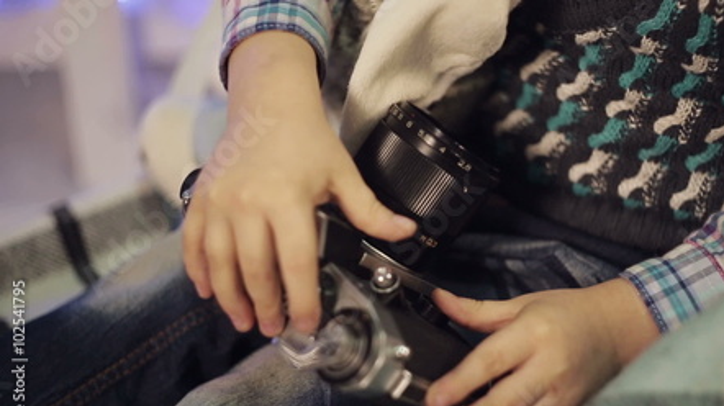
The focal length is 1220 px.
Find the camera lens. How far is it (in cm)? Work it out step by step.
Location: (423, 179)
Endpoints: (393, 105), (447, 243)
Span in the image = sqrt((447 - 393)**2 + (243 - 105)**2) = 148 px
Physical span ~ 6.3 cm
Depth = focal length * physical span / span in the image = 1220 * 6.3 / 148 = 51.9 cm
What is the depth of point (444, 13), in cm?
53.9
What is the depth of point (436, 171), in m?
0.511
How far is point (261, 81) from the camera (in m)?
0.499
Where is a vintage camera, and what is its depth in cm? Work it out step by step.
Location: (390, 274)
Endpoints: (361, 395), (429, 117)
Span in the image = sqrt((429 - 361)**2 + (395 - 117)**2) = 286 px
Physical span ~ 11.3 cm
Depth = focal length * physical span / span in the image = 1220 * 11.3 / 286 = 48.2 cm
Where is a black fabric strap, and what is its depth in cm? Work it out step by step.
Location: (74, 244)
Endpoints: (58, 205), (90, 284)
Span in the image = sqrt((90 - 58)**2 + (284 - 205)**2) = 85 px
Physical span ~ 5.2 cm
Depth = focal length * physical span / span in the image = 1220 * 5.2 / 85 = 74.6 cm
